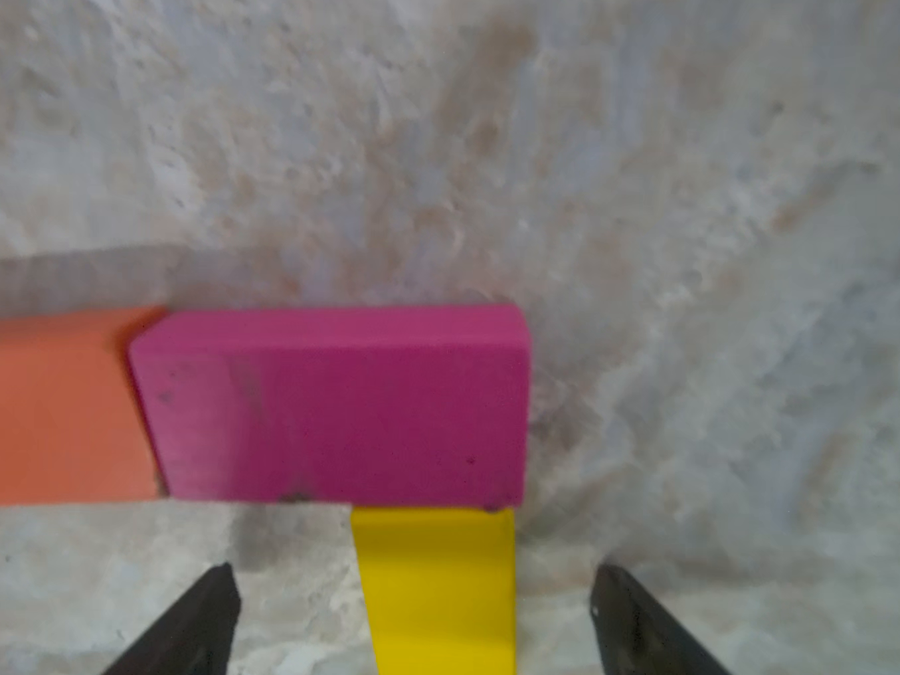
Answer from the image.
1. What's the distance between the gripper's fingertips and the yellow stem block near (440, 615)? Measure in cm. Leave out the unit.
0.5
